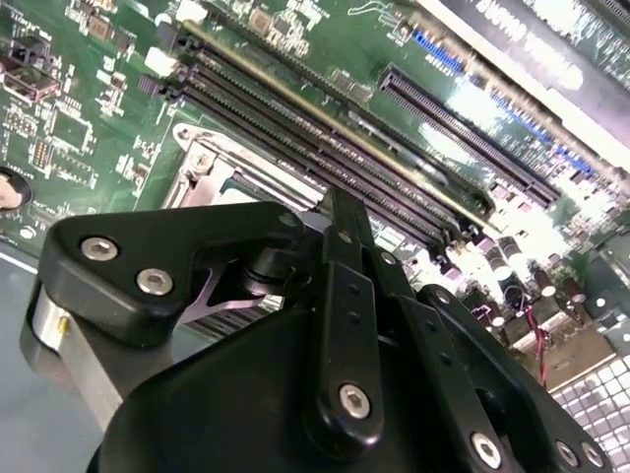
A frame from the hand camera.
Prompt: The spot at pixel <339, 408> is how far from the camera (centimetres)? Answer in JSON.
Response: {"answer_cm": 6}

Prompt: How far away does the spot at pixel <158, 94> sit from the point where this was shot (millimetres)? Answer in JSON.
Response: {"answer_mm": 148}

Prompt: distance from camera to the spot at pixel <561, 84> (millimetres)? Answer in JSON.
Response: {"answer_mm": 84}

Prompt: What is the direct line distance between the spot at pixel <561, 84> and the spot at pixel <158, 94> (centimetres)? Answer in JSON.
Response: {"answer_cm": 13}

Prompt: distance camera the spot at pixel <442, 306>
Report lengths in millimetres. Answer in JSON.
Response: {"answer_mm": 117}

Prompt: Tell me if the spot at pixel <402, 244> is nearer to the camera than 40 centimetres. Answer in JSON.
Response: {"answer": true}

